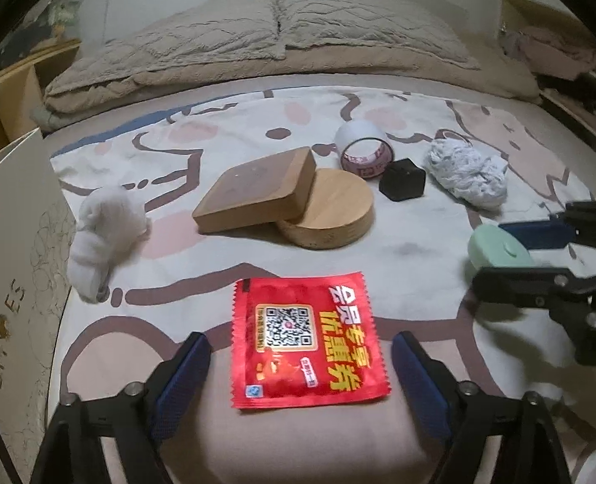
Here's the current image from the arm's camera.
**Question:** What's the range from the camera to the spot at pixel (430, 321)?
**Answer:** 11.3 cm.

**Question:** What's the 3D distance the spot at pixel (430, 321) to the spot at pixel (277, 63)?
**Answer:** 63.9 cm.

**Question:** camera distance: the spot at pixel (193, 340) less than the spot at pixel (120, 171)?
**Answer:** Yes.

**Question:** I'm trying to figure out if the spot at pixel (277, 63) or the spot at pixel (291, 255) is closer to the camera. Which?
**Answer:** The spot at pixel (291, 255).

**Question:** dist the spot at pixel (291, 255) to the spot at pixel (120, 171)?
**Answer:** 22.2 cm.

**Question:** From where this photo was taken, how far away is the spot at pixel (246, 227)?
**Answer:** 16.1 cm.

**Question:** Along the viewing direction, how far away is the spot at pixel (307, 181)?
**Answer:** 15.3 cm.

